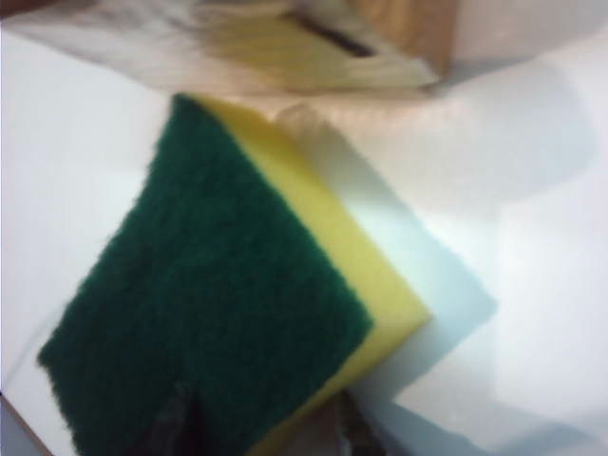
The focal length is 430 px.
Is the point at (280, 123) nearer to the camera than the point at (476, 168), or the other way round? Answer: The nearer one is the point at (476, 168).
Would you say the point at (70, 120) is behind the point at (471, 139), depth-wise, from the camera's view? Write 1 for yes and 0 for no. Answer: 1
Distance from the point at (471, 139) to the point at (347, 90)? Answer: About 1.2 inches apart.
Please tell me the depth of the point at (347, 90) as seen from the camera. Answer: That's 3.8 inches.
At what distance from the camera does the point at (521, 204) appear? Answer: It's roughly 3.0 inches from the lens.
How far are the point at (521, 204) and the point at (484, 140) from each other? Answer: 0.5 inches or so.
